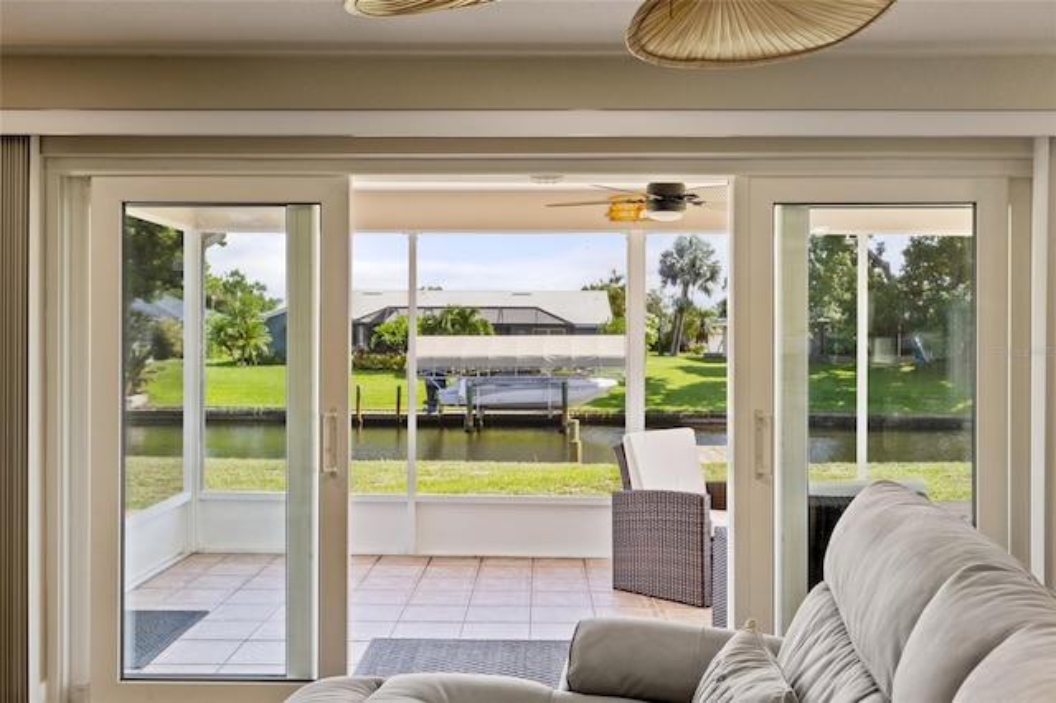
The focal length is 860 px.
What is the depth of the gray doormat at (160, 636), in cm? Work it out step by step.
Edges: (125, 613), (208, 613)
Real span: about 32.9 cm
Span in pixels = 208 - 125 = 83 px
Distance = focal length * real span / span in pixels = 860 * 32.9 / 83 = 340.9 cm
